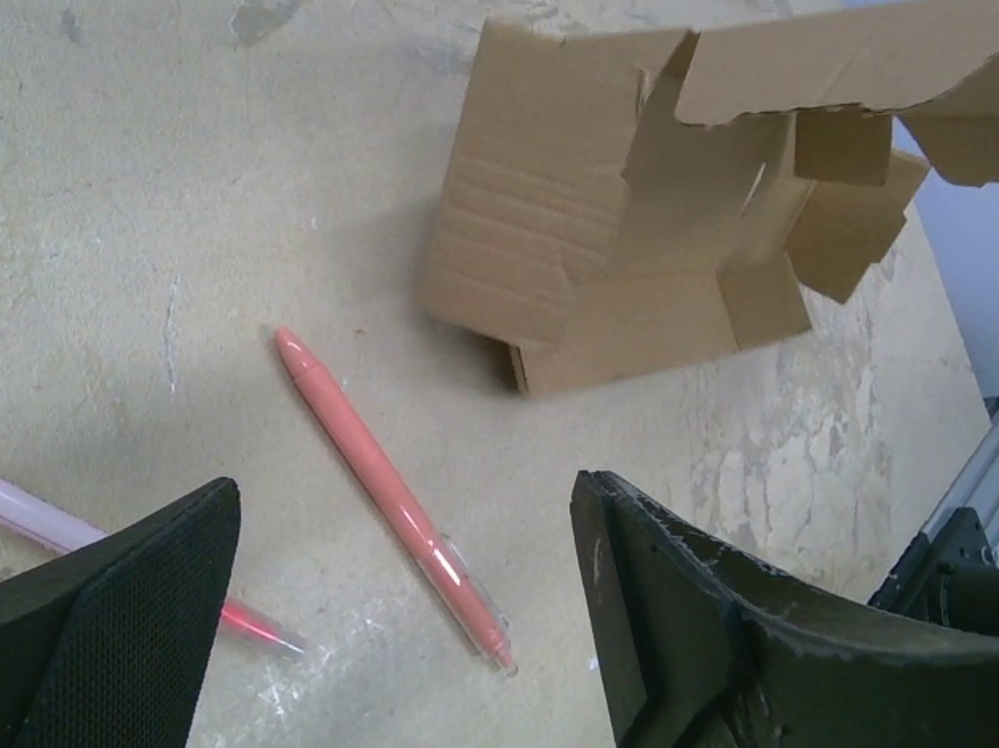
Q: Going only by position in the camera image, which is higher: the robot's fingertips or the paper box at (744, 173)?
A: The paper box at (744, 173).
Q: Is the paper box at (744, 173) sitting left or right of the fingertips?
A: Right.
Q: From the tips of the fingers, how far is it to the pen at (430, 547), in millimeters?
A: 95 millimeters.
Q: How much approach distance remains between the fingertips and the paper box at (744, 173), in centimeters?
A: 19.1 centimeters.
